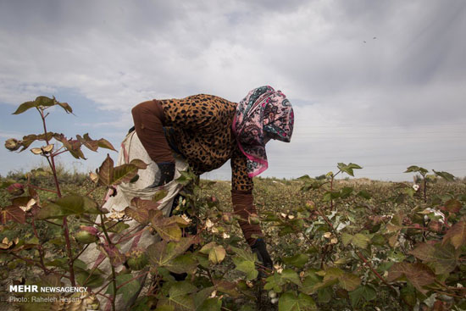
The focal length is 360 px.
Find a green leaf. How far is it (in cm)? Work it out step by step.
Position in the image: (66, 207)
Edges: (37, 213), (93, 202)
Size in the image = √((93 − 37)² + (213 − 202)²) = 57 px
Real size ≈ 10.8 cm
Depth = focal length × real size / size in the image = 360 × 10.8 / 57 = 68.2 cm
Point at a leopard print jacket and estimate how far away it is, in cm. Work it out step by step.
Position in the image: (206, 136)
Edges: (175, 99), (252, 190)
Size in the image = √((252 − 175)² + (190 − 99)²) = 119 px
Real size ≈ 52.1 cm
Depth = focal length × real size / size in the image = 360 × 52.1 / 119 = 157.6 cm
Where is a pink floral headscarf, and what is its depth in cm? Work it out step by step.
Position in the image: (262, 124)
Edges: (249, 176), (272, 87)
Size in the image = √((272 − 249)² + (176 − 87)²) = 92 px
Real size ≈ 41.8 cm
Depth = focal length × real size / size in the image = 360 × 41.8 / 92 = 163.6 cm
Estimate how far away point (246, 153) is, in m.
1.71
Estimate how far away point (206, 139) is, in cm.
159.2
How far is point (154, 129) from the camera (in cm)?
143.8
